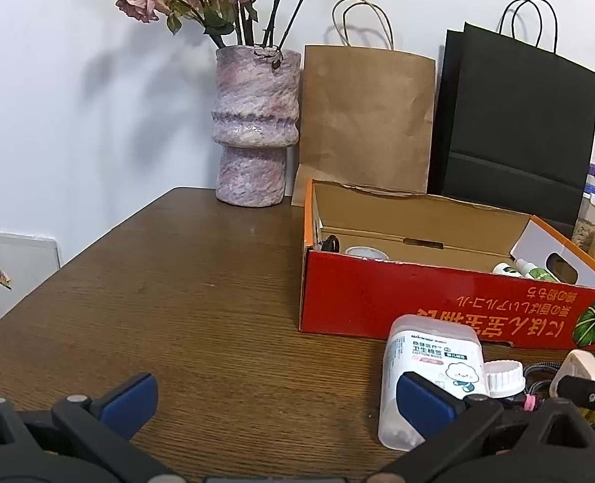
Prompt: camera to the brown paper bag at (365, 118) distance pls
Response: 0.556 meters

Prompt: I'd like to know how much farther the black paper bag at (516, 124) is than the brown wooden table at (190, 299) from where the camera is.
Response: 0.157 meters

Prompt: Give me the depth of the point at (163, 119).
Response: 0.658 meters

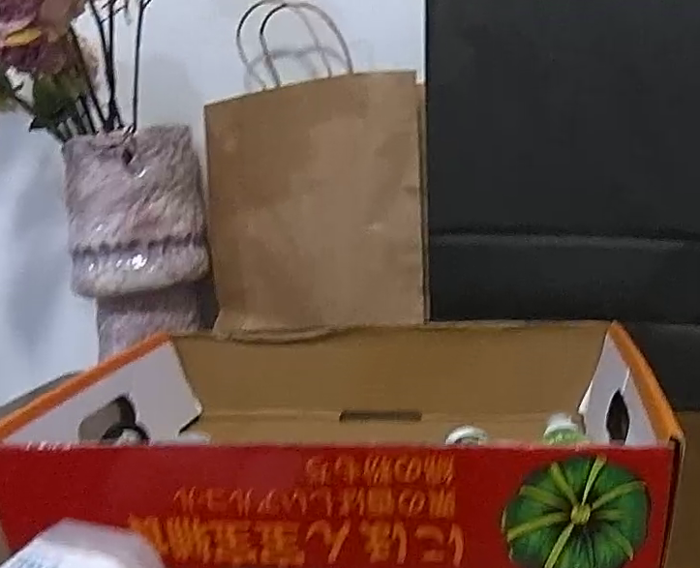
Prompt: camera to the point at (279, 185) distance pls
Response: 0.647 meters

Prompt: Give me the depth of the point at (64, 269).
Response: 0.814 meters

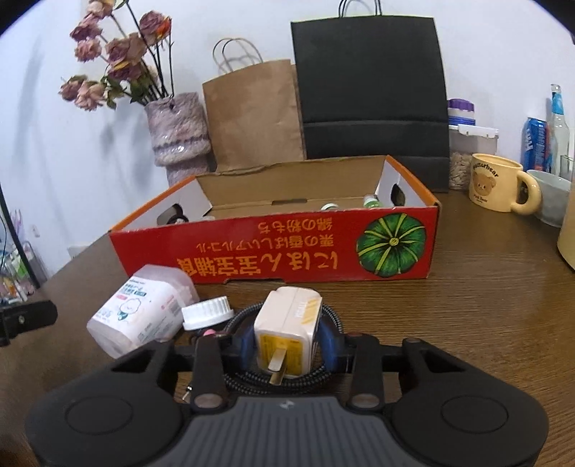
Prompt: camera to the charger plug at (287, 332) distance pls
Response: 0.124 meters

Prompt: Give me the depth of the bear mug at (499, 183).
Response: 0.309 meters

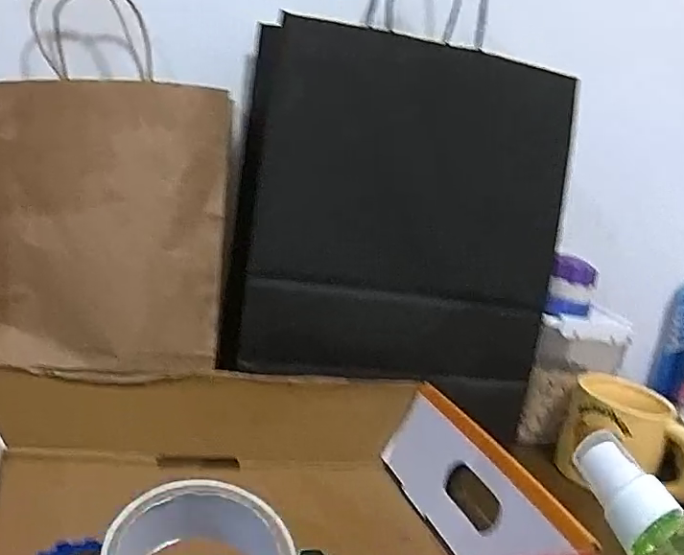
Prompt: camera to the black paper bag at (397, 212) distance pls
Response: 0.563 meters

Prompt: Give me the depth of the brown paper bag at (101, 222).
Response: 0.551 meters

